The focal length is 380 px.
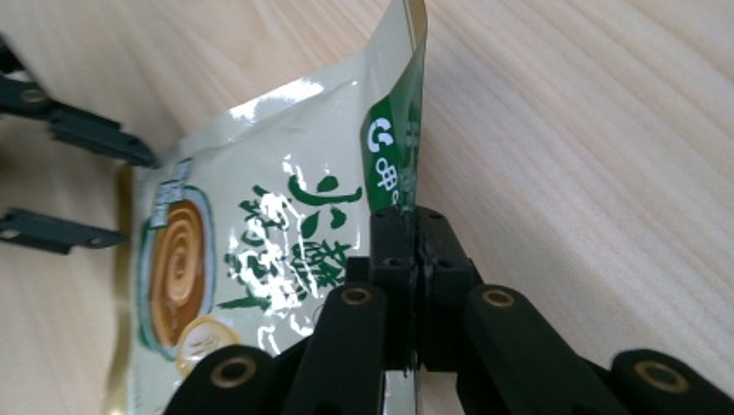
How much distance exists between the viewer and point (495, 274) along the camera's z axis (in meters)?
0.131

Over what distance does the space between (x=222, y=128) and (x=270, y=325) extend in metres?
0.099

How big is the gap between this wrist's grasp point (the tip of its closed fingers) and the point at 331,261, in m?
0.036

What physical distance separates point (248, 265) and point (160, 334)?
1.95 inches

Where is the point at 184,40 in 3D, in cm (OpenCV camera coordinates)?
(-9.9, -9.0, 20.3)

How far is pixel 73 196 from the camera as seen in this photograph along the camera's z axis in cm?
20.0

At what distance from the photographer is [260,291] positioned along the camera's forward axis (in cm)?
14.2

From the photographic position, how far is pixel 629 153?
0.128m

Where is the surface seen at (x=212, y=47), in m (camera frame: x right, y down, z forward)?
(-0.081, -0.083, 0.195)

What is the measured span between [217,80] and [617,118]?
0.579 ft

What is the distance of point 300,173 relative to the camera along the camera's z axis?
15.5 cm

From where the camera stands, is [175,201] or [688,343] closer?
[688,343]

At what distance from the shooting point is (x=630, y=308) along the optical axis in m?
0.118

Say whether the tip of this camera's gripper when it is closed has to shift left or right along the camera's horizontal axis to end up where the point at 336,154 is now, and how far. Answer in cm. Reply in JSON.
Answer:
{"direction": "left", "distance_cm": 2.1}

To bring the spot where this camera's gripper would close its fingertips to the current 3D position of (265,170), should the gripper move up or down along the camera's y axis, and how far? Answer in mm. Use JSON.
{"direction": "up", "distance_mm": 22}

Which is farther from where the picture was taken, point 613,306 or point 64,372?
point 64,372

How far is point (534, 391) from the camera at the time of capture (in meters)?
0.048

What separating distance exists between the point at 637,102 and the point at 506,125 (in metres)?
0.044

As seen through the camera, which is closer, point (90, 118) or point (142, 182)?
point (90, 118)

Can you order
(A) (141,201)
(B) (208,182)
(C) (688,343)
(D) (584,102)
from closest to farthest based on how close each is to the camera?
(C) (688,343), (D) (584,102), (B) (208,182), (A) (141,201)

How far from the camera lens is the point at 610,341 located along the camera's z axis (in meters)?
0.117

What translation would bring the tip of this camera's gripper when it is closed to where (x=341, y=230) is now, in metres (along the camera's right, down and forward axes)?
(-0.018, 0.002, 0.028)

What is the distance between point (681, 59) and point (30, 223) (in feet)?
0.810

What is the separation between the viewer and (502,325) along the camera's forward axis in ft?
0.204

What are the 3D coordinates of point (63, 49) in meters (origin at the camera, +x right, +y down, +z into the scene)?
(-0.188, -0.098, 0.232)

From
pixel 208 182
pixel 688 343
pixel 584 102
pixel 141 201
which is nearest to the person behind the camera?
pixel 688 343

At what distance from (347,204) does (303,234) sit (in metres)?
0.020
